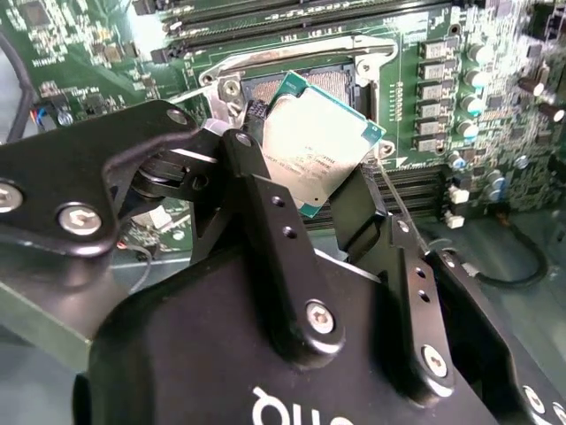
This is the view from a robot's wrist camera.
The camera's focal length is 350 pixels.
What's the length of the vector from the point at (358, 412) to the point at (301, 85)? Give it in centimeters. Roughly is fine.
11
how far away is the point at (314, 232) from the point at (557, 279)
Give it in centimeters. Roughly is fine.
14
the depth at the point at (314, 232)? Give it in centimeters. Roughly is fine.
25
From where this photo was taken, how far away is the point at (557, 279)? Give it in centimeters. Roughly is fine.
19
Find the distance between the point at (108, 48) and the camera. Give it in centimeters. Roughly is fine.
18
